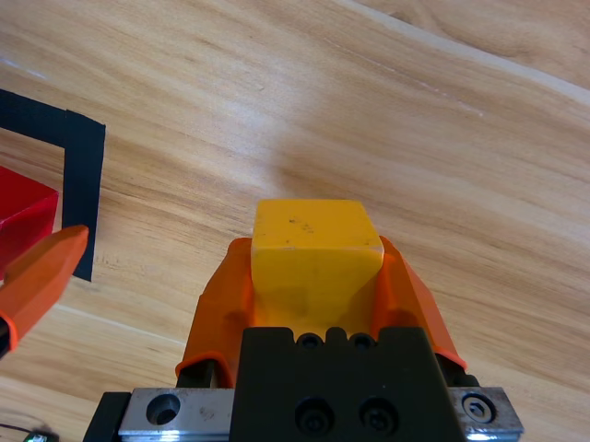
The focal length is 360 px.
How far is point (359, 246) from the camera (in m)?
0.116
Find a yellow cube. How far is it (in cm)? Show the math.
Location: (313, 243)
Edge pixels: (251, 268), (380, 268)
Span in pixels = 380 − 251 = 129 px
Real span ≈ 4.2 cm
Depth = focal length × real span ÷ span in pixels = 360 × 4.2 ÷ 129 = 11.7 cm
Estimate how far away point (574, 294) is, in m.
0.202
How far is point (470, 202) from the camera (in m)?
0.182
